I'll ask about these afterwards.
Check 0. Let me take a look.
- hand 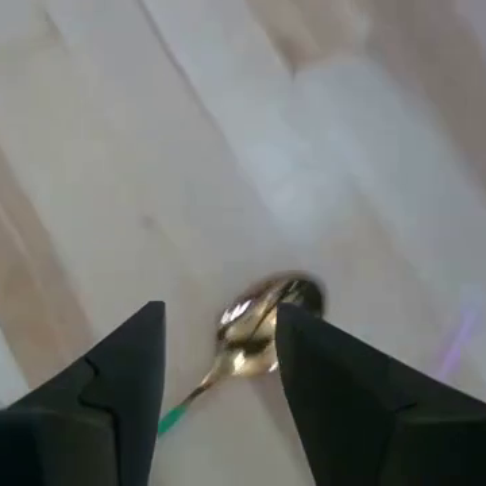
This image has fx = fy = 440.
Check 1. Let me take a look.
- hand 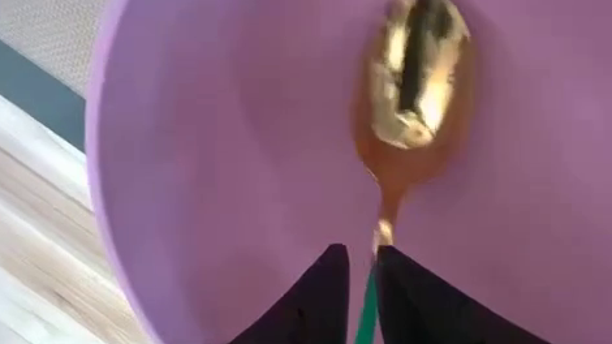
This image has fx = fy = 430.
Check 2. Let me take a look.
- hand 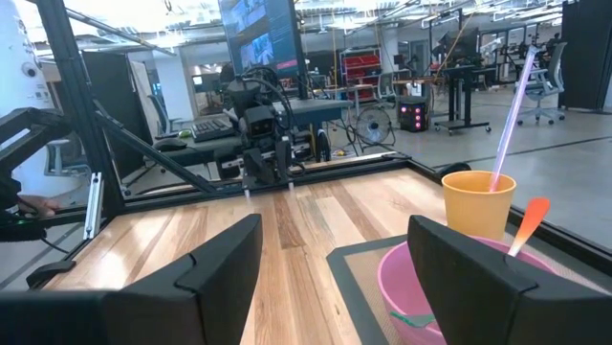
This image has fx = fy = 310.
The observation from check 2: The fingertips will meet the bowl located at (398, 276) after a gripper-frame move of 82 mm right, 152 mm down and 163 mm forward.
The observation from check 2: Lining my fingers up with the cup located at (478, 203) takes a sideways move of 190 mm right.
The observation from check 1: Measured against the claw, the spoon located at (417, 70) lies right.
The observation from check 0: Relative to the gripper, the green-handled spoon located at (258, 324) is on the right.
